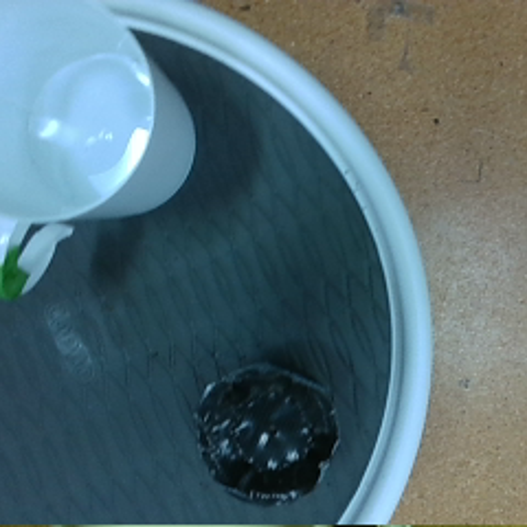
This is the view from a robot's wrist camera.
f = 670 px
Rotate this image 180 degrees: would the pod then appear higher than the cup?
Yes
Which way could the cup slide in the image and risk hitting the pod, right or left?
Right
If rows were numbered upward starting from the bottom edge, which of the cup or the pod would be in a higher-numbered row?
The cup
Which way should the camera pan to bring the cup to the middle of the frame: left or right?
Left
